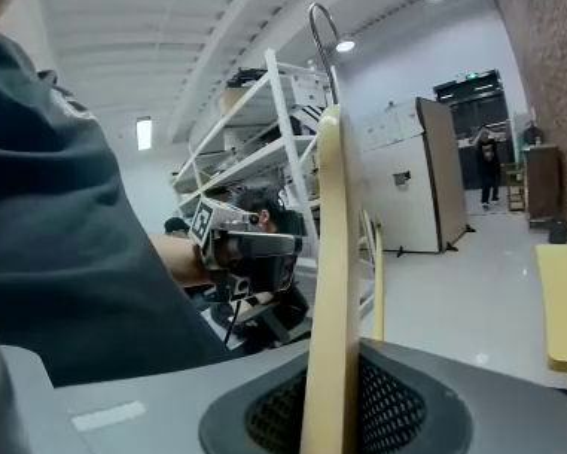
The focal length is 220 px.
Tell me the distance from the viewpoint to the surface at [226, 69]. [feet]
9 ft.
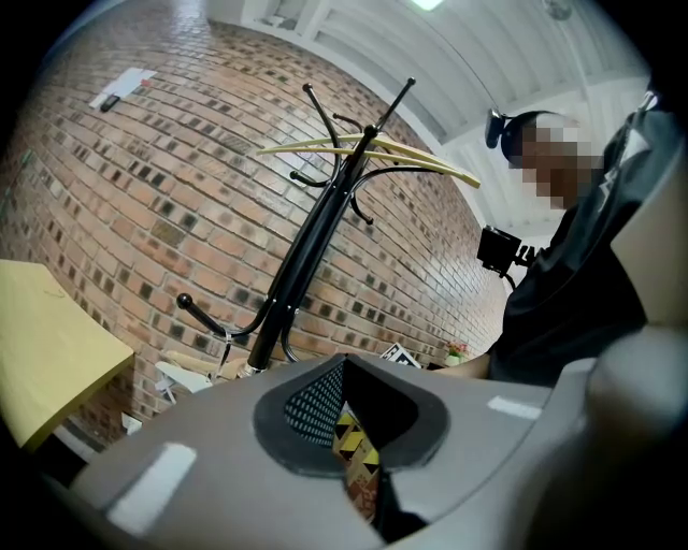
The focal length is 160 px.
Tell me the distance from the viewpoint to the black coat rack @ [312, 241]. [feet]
1 ft.
